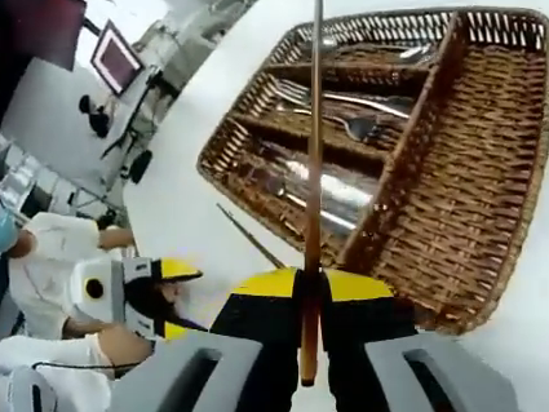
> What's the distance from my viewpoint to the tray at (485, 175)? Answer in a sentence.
That's 0.152 m.
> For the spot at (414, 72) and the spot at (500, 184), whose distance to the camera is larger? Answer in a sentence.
The spot at (414, 72) is the farther one.
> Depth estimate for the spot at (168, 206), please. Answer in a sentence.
The spot at (168, 206) sits about 0.554 m away.
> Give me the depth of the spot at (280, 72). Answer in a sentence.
Its depth is about 0.365 m.
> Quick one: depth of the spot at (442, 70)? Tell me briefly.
Roughly 0.179 m from the viewpoint.
